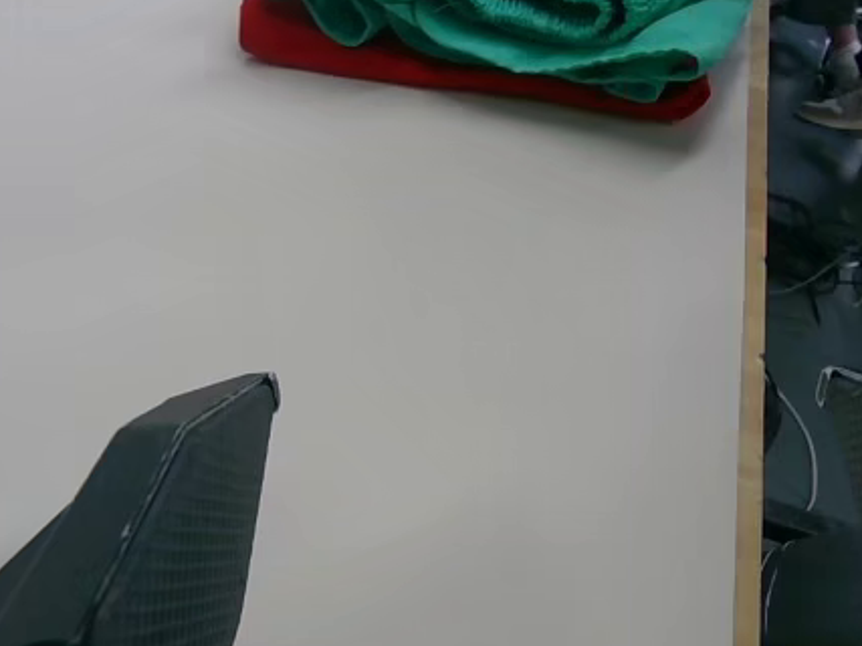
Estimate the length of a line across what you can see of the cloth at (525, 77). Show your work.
Actual size: about 20.7 cm
Endpoints: (240, 22), (694, 110)
Size in the image = sqrt((694 - 240)^2 + (110 - 22)^2) = 462 px
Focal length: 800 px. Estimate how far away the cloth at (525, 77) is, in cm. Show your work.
Depth = focal length * actual size / size in the image = 800 * 20.7 / 462 = 35.8 cm
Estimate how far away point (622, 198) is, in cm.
31.7
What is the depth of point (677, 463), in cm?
22.5
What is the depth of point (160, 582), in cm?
6.5
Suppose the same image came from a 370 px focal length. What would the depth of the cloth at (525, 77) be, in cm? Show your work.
Depth = focal length * actual size / size in the image = 370 * 20.7 / 462 = 16.6 cm
